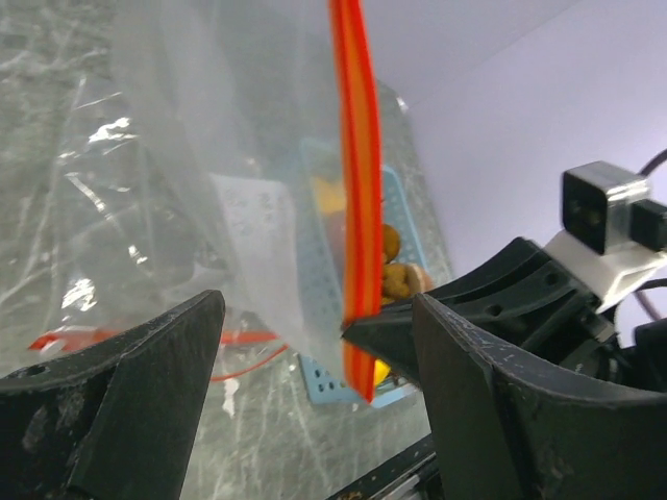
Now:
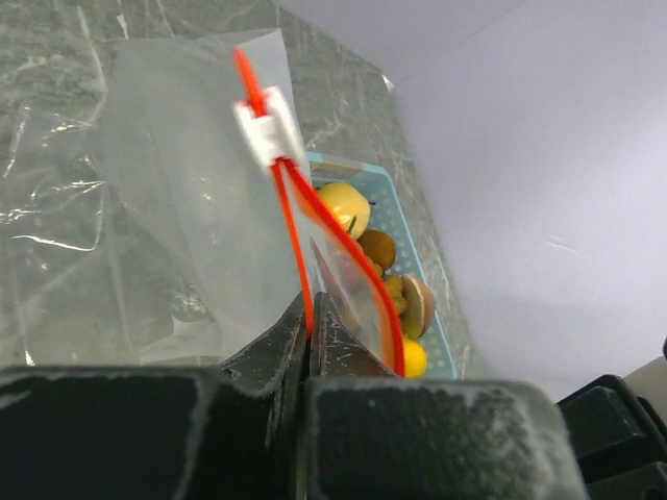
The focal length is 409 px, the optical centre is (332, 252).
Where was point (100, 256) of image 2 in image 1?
[138, 209]
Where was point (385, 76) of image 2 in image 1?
[400, 99]
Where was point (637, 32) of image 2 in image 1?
[634, 60]
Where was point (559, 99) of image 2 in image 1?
[562, 120]
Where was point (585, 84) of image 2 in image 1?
[586, 106]
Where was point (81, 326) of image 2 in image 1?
[118, 262]
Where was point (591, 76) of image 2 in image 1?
[592, 99]
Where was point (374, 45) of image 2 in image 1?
[390, 68]
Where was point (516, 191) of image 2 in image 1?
[521, 204]
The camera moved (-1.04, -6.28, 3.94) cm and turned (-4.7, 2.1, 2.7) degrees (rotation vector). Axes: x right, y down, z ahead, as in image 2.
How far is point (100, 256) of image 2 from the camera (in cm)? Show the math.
Same point in image 1: (138, 209)
Lens distortion: small
Without the rotation = (138, 209) rotated by (4.7, -2.1, -2.7) degrees = (114, 183)
Disparity in y = 183 - 256 = -73 px
Pixels from centre = 183 - 252 = -69 px
Depth = (focal length * move down - pixels from centre * move ahead) / disparity = (409 * (-6.28) - (-69) * 3.94) / (-73) = (-2568.52 - (-271.86)) / (-73) = -2296.66 / (-73) = 31.5 cm
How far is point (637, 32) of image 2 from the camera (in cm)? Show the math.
Same point in image 1: (634, 60)
Lens distortion: small
Without the rotation = (634, 60) rotated by (4.7, -2.1, -2.7) degrees = (614, 9)
Disparity in x = 614 - 637 = -23 px
Pixels from centre = 614 - 332 = 282 px
Depth = (focal length * move right - pixels from centre * move ahead) / disparity = (409 * (-1.04) - 282 * 3.94) / (-23) = (-425.36 - 1111.08) / (-23) = -1536.44 / (-23) = 66.8 cm
